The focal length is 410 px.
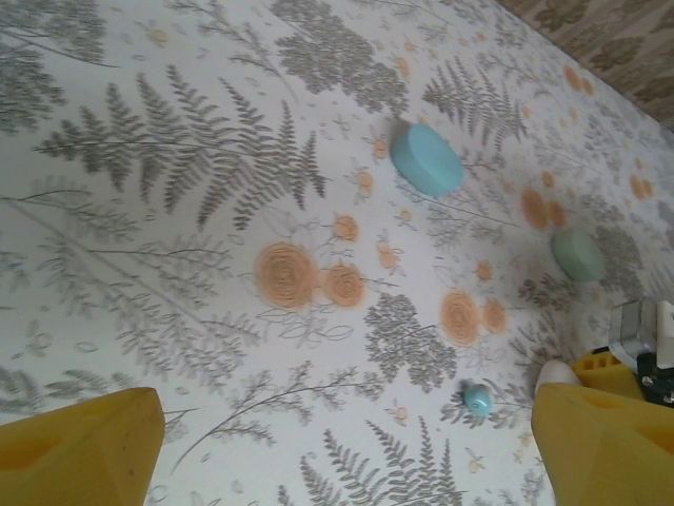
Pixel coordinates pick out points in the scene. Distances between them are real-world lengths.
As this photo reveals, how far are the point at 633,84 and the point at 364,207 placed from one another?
2.171 feet

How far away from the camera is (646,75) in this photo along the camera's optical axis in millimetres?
660

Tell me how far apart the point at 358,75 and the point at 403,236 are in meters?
0.135

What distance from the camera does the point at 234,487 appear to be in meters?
0.200

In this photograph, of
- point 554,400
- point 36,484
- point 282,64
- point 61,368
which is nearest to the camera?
point 36,484

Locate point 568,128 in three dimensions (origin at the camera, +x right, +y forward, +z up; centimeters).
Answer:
(28.5, 50.9, 15.7)

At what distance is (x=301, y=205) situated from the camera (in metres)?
0.265

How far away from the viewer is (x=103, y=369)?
7.24 inches

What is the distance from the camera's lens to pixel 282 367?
23.0cm

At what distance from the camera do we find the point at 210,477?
19.6 cm

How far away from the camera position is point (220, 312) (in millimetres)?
219

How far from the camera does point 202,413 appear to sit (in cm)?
20.2

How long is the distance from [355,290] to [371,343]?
35 millimetres

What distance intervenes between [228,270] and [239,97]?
11.3cm

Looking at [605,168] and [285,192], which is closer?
[285,192]

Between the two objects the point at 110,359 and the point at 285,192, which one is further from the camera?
the point at 285,192

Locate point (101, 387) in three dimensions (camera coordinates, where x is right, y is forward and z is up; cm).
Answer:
(-10.7, 18.2, -6.0)

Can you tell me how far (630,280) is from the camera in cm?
49.4

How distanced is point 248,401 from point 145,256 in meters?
0.091

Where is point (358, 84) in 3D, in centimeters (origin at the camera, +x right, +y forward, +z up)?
(1.4, 32.2, 13.3)

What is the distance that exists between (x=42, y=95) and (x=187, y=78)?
76 mm

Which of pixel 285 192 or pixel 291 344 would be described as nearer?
pixel 291 344

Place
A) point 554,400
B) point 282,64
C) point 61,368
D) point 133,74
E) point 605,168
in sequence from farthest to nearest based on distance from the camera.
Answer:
point 605,168, point 282,64, point 133,74, point 61,368, point 554,400
